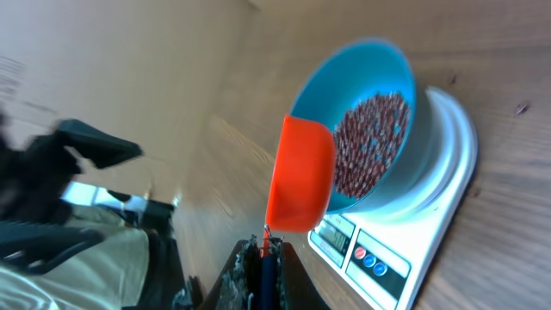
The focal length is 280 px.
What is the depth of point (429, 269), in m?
0.251
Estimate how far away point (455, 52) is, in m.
0.294
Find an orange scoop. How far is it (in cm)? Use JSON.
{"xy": [306, 150], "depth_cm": 13.2}
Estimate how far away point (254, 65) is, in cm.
78.6
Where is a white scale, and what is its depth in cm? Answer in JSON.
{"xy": [377, 244], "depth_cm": 27.9}
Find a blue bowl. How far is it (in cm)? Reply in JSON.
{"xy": [366, 70], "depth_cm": 29.0}
